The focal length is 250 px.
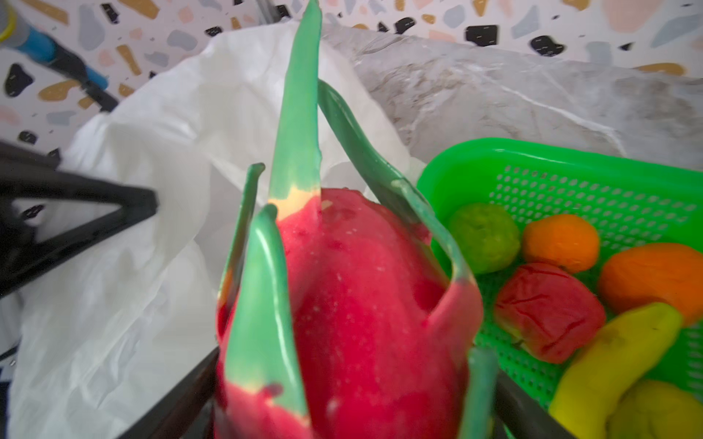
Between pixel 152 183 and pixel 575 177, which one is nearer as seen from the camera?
pixel 152 183

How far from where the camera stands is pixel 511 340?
0.778ft

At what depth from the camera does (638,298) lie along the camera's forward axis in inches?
7.37

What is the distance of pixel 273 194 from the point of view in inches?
3.32

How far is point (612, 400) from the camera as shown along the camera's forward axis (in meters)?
0.181

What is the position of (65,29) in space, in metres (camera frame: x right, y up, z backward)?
(-0.472, 0.296, -0.411)

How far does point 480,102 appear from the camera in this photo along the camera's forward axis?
0.372 meters

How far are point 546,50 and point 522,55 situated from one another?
1.53 inches

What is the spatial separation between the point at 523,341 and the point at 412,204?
196 millimetres

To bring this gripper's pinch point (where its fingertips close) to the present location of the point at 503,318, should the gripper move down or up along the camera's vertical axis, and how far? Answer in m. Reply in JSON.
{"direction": "down", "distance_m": 0.031}

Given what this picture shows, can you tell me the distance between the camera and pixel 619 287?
197 millimetres

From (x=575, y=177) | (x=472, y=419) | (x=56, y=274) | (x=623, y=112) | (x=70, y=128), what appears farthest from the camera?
(x=70, y=128)

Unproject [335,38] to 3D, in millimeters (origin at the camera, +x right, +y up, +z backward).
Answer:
(-23, 364, -535)

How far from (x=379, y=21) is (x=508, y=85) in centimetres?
29.7

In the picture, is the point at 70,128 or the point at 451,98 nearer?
the point at 451,98

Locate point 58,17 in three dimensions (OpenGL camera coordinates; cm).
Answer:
(-47.1, 30.8, -40.2)

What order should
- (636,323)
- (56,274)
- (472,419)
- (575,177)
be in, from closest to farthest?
(472,419) → (56,274) → (636,323) → (575,177)

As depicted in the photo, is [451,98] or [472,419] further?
[451,98]

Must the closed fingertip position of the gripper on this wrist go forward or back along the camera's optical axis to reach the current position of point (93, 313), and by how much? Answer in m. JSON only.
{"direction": "forward", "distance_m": 0.042}

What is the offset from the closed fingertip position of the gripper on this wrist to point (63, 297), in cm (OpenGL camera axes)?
(-14.5, 1.2, -3.2)

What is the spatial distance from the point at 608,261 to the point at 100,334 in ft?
1.229

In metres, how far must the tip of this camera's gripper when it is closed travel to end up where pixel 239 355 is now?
0.048

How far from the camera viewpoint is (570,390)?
0.190m

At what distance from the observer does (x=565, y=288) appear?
191mm

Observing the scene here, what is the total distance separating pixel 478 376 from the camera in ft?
0.235

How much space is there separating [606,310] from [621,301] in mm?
24

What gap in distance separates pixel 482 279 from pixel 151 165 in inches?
11.67
